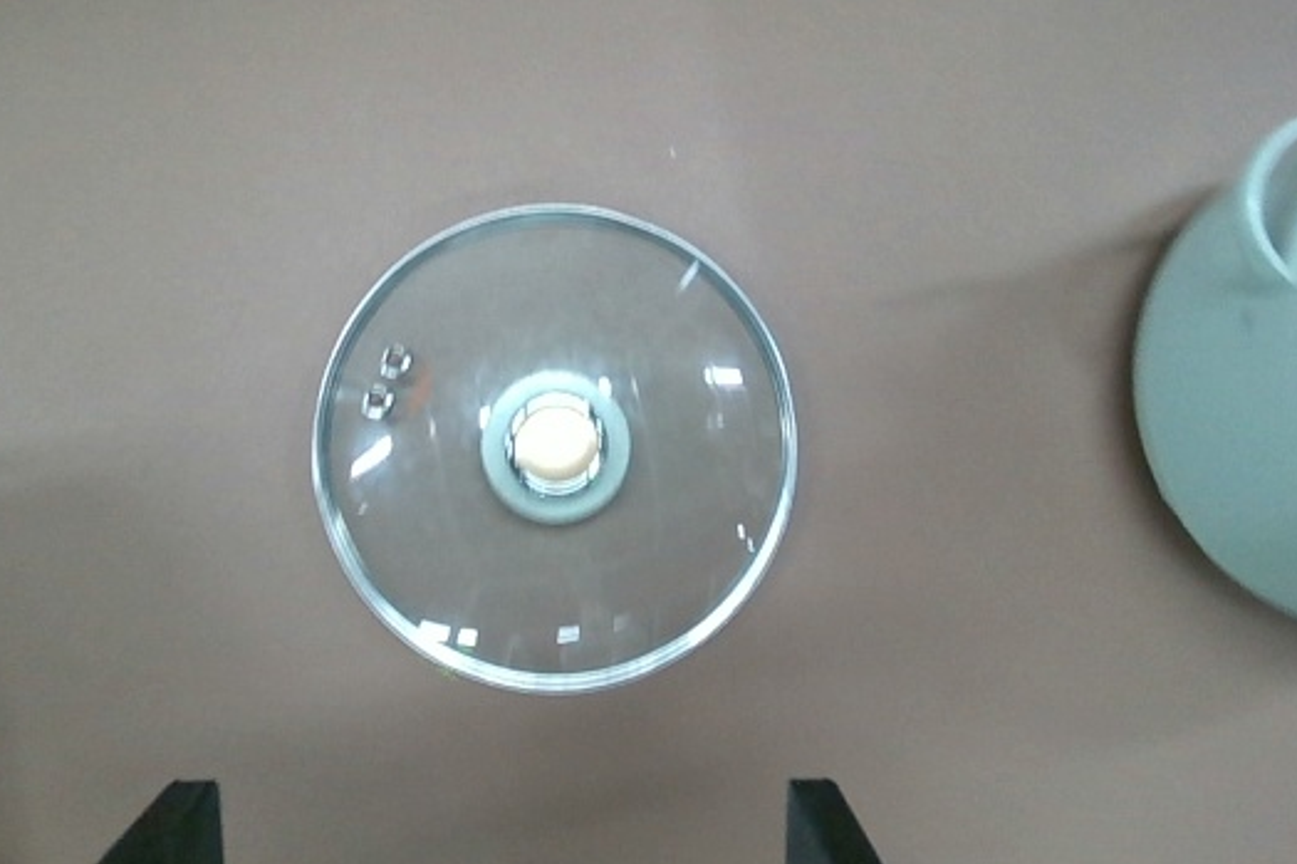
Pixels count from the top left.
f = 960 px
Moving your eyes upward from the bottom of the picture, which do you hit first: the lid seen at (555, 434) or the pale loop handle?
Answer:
The lid
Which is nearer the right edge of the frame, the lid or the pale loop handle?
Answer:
The pale loop handle
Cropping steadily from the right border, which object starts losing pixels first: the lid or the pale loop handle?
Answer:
The pale loop handle
